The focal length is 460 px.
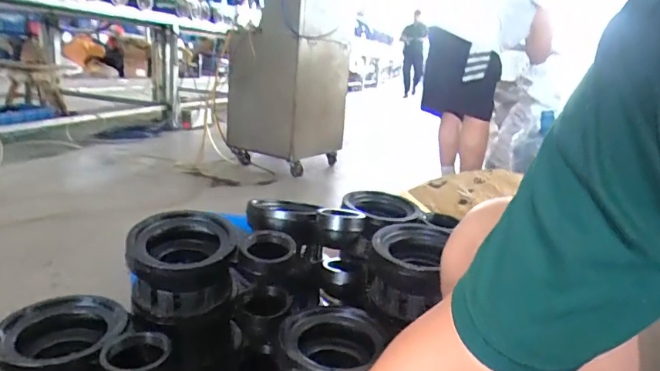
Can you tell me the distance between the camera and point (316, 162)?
243.7cm

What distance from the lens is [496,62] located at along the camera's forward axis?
184.6 centimetres

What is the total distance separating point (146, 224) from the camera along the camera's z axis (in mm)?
648

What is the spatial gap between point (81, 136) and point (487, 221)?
2.677m

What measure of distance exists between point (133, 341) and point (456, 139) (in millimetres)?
1847

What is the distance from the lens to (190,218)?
68.6 cm

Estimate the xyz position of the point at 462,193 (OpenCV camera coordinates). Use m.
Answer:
(0.417, 0.026, 1.462)

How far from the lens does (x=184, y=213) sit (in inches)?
26.89

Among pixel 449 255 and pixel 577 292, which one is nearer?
pixel 577 292

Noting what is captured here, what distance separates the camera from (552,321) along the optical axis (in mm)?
267

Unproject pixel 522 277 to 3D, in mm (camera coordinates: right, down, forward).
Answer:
(115, 55, 276)

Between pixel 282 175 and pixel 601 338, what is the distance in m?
2.089

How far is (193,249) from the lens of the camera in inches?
26.67

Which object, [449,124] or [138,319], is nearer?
[138,319]

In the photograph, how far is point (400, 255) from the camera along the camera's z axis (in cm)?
69.9

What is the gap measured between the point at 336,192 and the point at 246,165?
479mm

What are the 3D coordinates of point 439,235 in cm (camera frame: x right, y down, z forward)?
(17.1, 7.7, 72.1)

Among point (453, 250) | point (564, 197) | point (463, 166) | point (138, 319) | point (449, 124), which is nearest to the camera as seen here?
point (564, 197)

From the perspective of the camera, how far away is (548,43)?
193.4 cm

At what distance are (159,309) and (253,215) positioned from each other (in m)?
0.189

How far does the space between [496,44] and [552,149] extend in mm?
1710

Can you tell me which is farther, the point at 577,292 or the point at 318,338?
the point at 318,338

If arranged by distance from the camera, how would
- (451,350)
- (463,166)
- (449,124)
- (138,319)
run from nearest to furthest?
(451,350), (138,319), (463,166), (449,124)
